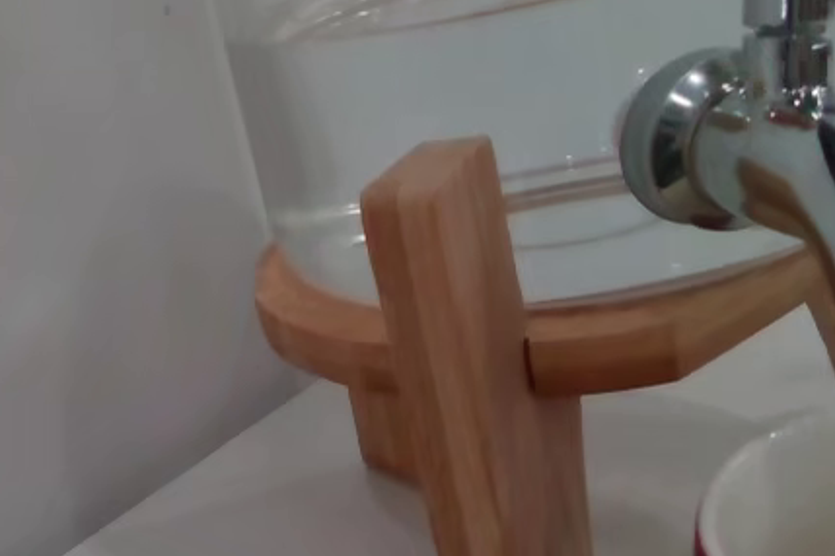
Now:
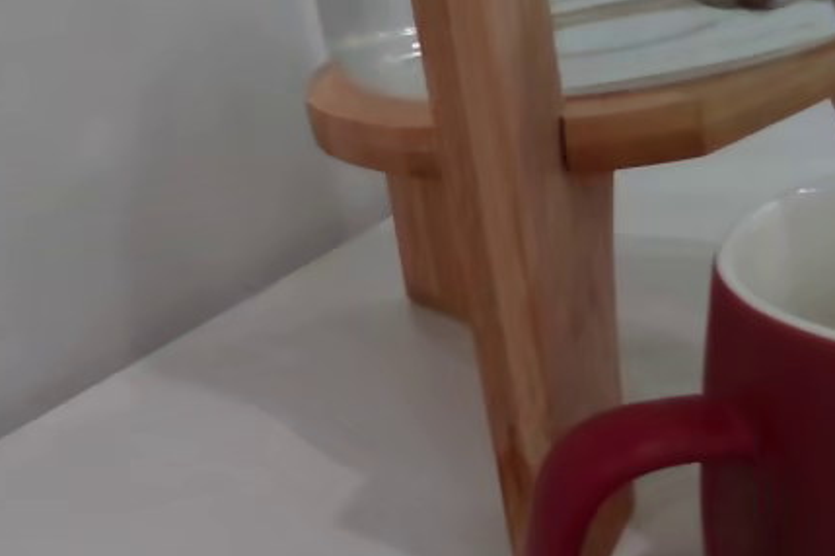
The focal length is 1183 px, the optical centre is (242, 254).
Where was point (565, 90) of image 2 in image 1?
[528, 305]
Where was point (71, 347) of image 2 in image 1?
[9, 530]
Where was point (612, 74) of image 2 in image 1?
[574, 286]
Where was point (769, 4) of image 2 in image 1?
[729, 225]
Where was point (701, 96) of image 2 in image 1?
[671, 318]
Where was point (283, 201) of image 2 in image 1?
[230, 354]
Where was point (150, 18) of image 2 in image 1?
[89, 180]
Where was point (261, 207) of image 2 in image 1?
[208, 362]
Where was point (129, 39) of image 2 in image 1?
[67, 203]
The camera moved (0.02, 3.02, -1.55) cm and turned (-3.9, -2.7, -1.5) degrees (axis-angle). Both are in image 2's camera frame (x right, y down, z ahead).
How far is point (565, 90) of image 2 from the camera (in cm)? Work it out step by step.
In image 1: (528, 305)
Lens distortion: small
Corrected for the turn = (528, 305) rotated by (3.9, 2.7, 1.5) degrees = (587, 233)
Disparity in y = 233 - 90 = 143 px
Pixels from centre = 233 - 254 = -21 px
Depth = (focal length × move down - pixels from centre × move ahead) / disparity = (1183 × 3.02 - (-21) × (-1.55)) / 143 = (3572.66 - 32.55) / 143 = 3540.11 / 143 = 24.8 cm
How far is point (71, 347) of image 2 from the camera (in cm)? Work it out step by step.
In image 1: (9, 530)
Lens distortion: small
Corrected for the turn = (9, 530) rotated by (3.9, 2.7, 1.5) degrees = (63, 439)
Disparity in y = 439 - 347 = 92 px
Pixels from centre = 439 - 254 = 185 px
Depth = (focal length × move down - pixels from centre × move ahead) / disparity = (1183 × 3.02 - 185 × (-1.55)) / 92 = (3572.66 - (-286.75)) / 92 = 3859.41 / 92 = 42.0 cm
